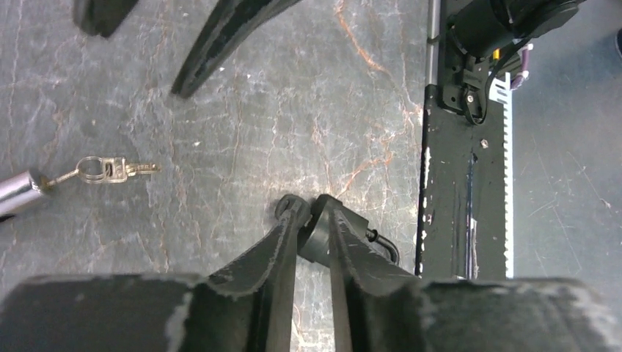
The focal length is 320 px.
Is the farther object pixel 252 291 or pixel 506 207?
pixel 506 207

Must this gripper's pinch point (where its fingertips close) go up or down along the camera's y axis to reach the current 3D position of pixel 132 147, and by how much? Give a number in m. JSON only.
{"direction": "up", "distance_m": 0.041}

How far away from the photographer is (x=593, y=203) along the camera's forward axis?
1.402 ft

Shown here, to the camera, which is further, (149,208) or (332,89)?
(332,89)

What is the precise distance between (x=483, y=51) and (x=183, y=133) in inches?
13.22

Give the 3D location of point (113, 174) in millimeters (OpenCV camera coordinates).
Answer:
(-151, -2, 235)

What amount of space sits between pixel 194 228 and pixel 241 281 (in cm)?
19.8

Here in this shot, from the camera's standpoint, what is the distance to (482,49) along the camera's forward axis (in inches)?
14.16

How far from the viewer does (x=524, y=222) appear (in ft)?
1.236

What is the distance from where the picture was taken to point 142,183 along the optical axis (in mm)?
244

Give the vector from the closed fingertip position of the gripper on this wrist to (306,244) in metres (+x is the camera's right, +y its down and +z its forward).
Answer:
(-0.006, 0.036, 0.105)

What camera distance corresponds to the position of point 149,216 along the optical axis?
242 mm

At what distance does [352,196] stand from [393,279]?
0.765 ft

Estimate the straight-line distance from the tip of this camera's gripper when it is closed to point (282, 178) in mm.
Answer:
139

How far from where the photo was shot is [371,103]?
0.332 meters

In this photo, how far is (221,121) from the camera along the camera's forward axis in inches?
10.77

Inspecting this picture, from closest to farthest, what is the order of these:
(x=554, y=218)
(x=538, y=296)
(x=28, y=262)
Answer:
(x=538, y=296) < (x=28, y=262) < (x=554, y=218)

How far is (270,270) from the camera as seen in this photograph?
0.081 metres

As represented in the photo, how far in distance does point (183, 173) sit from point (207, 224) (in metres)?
0.045

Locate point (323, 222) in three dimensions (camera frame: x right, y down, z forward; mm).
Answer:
(6, 37, 262)

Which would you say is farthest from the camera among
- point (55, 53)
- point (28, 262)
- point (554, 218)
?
point (554, 218)

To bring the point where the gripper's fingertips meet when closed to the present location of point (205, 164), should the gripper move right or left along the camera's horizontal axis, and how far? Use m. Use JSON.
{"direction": "left", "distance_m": 0.090}

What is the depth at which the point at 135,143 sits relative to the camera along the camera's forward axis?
24.7 centimetres

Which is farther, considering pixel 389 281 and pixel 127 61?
pixel 127 61

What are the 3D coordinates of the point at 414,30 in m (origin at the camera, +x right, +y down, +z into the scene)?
(0.116, -0.173, 0.371)

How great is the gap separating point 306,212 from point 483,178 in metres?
0.226

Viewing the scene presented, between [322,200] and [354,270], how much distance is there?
0.189 metres
